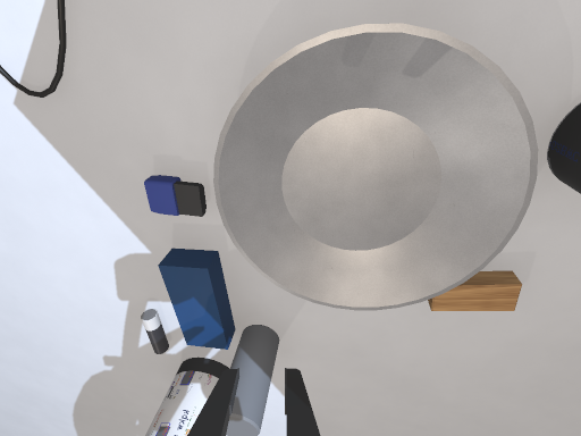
3D dist the block seen at <199, 296> to the cylinder seen at <252, 379> - 3 in.
depth reading for the plate seen at <376, 166> - 7 in.
3D distance between the plate seen at <376, 166> and the battery seen at <154, 330> - 10 in.
depth reading for the block seen at <199, 296> - 9 in.
